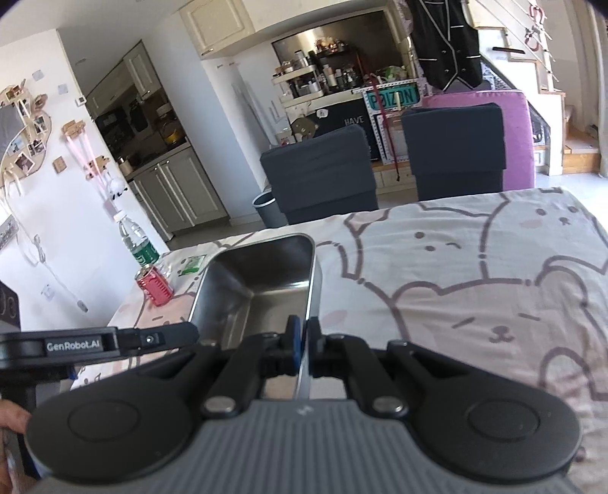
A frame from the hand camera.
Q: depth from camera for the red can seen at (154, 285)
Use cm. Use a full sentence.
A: From the viewpoint of this photo, the red can seen at (154, 285) is 60.9 cm away.
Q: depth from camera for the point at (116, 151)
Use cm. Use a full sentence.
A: From the viewpoint of this photo, the point at (116, 151) is 278.0 cm away.
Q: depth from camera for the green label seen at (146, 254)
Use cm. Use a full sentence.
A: From the viewpoint of this photo, the green label seen at (146, 254) is 67.0 cm away.
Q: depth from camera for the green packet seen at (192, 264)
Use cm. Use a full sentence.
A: From the viewpoint of this photo, the green packet seen at (192, 264) is 73.2 cm away.
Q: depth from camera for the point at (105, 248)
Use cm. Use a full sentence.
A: From the viewpoint of this photo, the point at (105, 248) is 107.6 cm away.
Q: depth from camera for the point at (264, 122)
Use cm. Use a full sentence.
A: From the viewpoint of this photo, the point at (264, 122) is 242.1 cm away.
